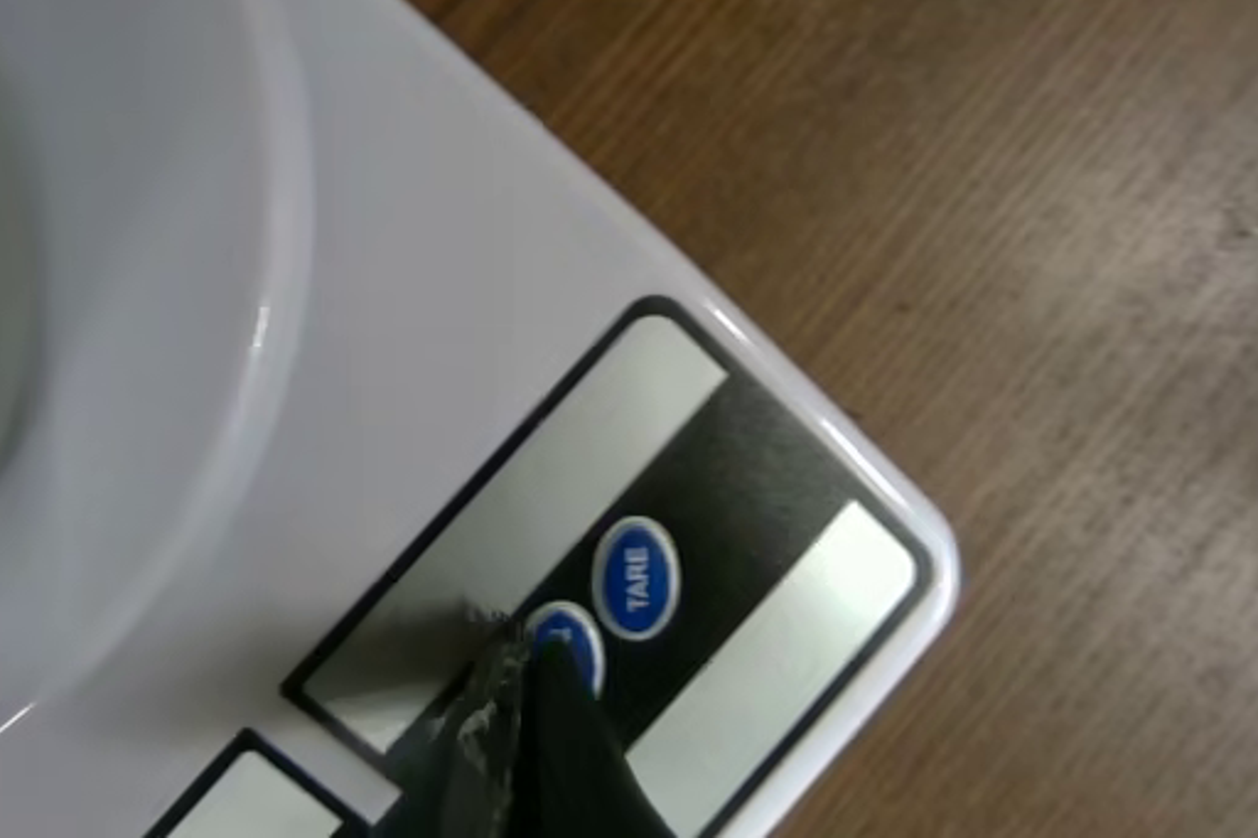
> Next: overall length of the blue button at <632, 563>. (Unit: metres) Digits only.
0.016
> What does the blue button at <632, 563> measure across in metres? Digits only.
0.011
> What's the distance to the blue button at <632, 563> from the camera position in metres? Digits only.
0.103
